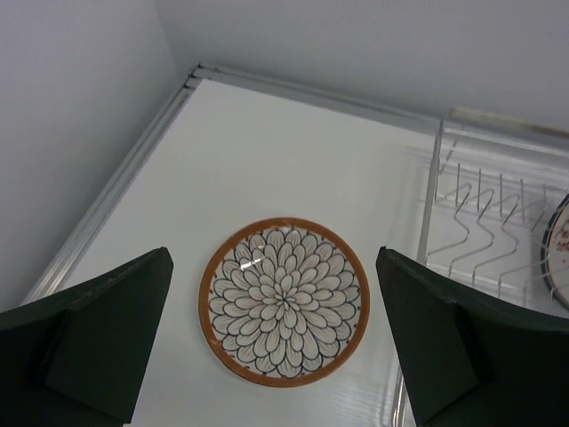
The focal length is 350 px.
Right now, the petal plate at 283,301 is 30 centimetres from the gripper tips.
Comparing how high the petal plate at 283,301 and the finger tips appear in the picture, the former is lower.
